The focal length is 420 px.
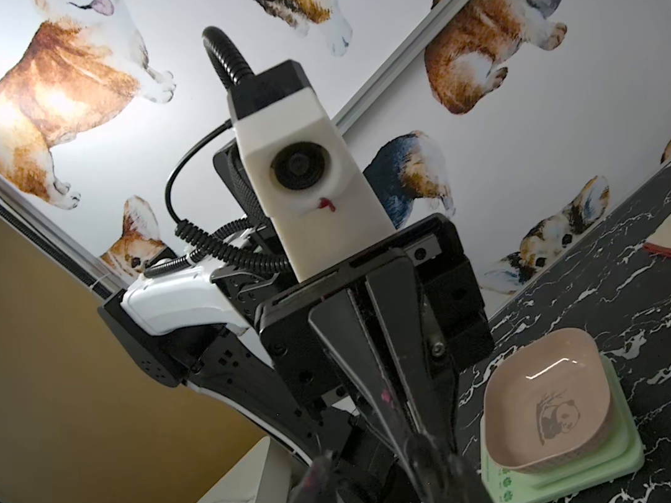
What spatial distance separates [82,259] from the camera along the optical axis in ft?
2.751

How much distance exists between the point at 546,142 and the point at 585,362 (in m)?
0.405

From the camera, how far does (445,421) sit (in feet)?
0.413

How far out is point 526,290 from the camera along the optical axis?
2.250 ft

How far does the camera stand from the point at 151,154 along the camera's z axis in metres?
0.767

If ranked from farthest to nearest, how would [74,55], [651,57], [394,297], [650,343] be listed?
[74,55] → [651,57] → [650,343] → [394,297]

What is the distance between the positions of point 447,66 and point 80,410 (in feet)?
3.572

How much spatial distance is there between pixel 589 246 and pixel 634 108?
9.75 inches

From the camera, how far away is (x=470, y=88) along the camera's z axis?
0.672m

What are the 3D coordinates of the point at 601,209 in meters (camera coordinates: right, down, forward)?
(0.495, -0.073, 0.710)

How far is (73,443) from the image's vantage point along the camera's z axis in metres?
1.116

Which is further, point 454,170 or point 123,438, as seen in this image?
point 123,438

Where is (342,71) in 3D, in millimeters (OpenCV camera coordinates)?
(15, -280, 689)

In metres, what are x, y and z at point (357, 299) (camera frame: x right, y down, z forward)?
(0.010, 0.018, 0.166)

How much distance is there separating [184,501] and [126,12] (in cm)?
104.7

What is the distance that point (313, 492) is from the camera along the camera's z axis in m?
0.083

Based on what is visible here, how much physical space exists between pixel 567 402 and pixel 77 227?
32.93 inches

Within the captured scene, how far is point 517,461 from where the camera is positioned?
0.418 m

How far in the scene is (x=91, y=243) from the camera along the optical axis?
0.833 metres

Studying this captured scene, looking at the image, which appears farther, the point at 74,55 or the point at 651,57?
the point at 74,55

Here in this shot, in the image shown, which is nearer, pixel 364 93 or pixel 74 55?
pixel 364 93

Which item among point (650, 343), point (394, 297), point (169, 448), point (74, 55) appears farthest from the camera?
point (169, 448)

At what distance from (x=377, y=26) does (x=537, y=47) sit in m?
0.266
